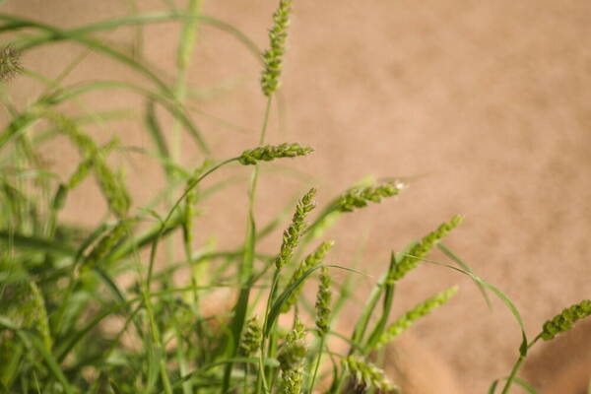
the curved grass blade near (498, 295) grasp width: 0.3 cm.
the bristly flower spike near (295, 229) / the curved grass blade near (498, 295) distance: 14.0 cm.
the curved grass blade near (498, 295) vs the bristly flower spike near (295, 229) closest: The bristly flower spike.
